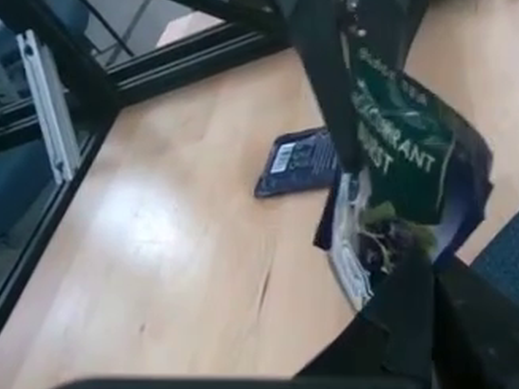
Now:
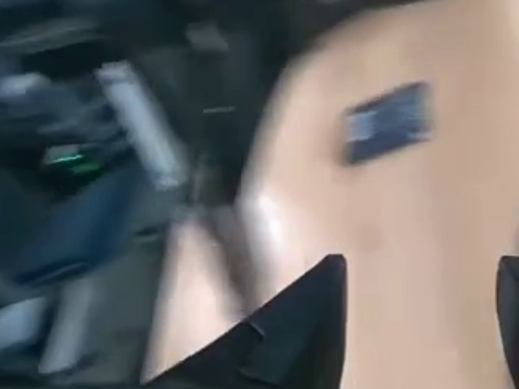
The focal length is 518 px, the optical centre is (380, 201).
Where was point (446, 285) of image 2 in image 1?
hidden
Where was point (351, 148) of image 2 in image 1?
[270, 178]
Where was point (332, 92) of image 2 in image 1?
[266, 115]
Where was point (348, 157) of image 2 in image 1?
[264, 188]
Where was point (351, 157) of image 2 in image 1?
[267, 188]
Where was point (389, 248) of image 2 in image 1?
[284, 300]
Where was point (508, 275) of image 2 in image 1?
on the gripper
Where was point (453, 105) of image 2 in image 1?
hidden
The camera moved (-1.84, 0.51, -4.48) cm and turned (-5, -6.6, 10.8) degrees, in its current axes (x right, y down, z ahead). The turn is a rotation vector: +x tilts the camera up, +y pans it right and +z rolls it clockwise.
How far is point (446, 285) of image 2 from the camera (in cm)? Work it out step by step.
Same point in image 1: hidden, so can't triangulate
Estimated depth ≈ 31.7 cm
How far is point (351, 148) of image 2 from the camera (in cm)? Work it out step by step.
Same point in image 1: (270, 178)
Lens distortion: small
Corrected for the turn = (270, 178) rotated by (5, 6.6, -10.8) degrees = (324, 149)
Shift in x = 324 - 351 = -27 px
Pixels from centre = 324 - 380 = -56 px
Depth = (focal length * move right - pixels from centre * move ahead) / shift = (518 * (-1.84) - (-56) * (-4.48)) / (-27) = (-953.12 - 250.88) / (-27) = -1204 / (-27) = 44.6 cm
